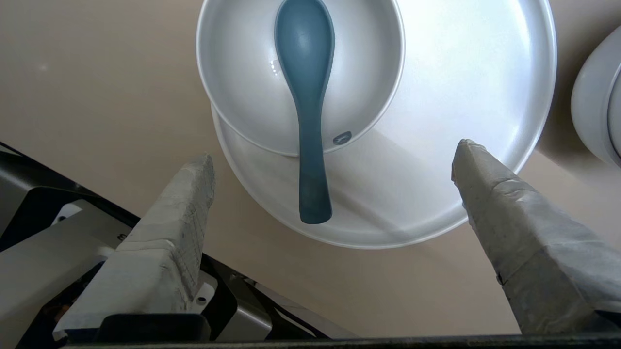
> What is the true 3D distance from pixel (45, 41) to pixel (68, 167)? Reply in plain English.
Around 10.5 cm, point to point.
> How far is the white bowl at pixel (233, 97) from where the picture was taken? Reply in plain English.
About 21.0 cm from the camera.
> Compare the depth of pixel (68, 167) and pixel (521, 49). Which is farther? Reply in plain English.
Pixel (68, 167) is the farther one.
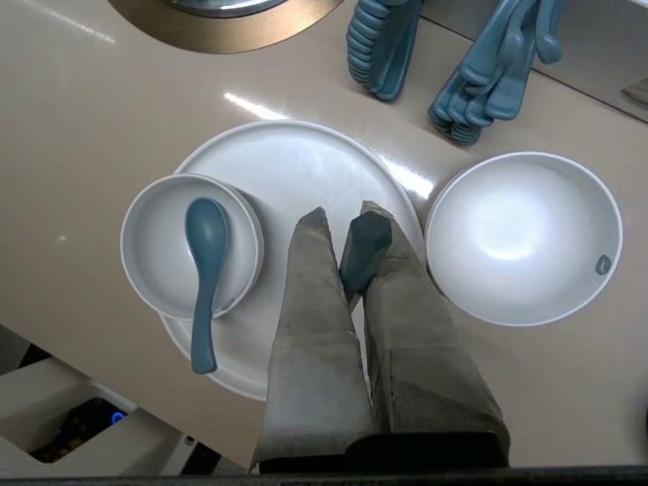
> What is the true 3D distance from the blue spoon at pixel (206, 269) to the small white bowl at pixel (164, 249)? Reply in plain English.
Around 4.3 cm, point to point.
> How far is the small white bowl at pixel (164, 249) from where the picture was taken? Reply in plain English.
About 37.8 cm from the camera.
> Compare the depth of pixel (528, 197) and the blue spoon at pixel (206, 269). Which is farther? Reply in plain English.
The blue spoon at pixel (206, 269) is the farther one.
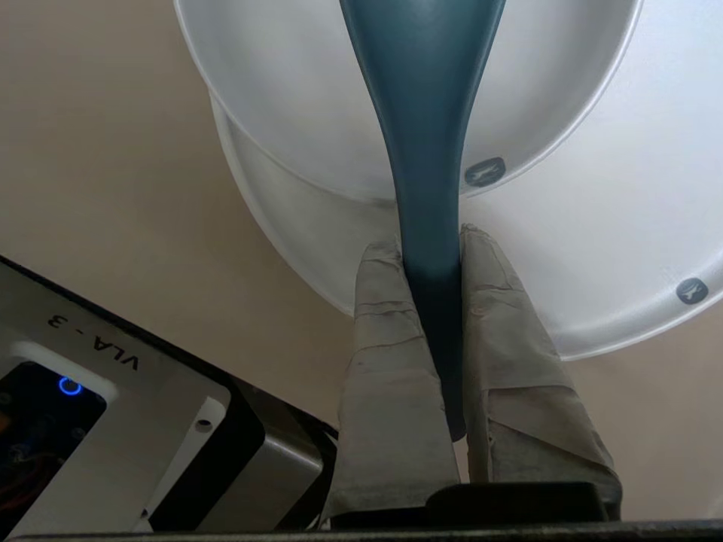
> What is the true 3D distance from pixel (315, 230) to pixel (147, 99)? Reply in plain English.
Around 8.5 cm, point to point.
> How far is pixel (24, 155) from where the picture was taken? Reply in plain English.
About 22.1 cm from the camera.
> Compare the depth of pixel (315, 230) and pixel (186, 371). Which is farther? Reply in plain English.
Pixel (186, 371) is the farther one.
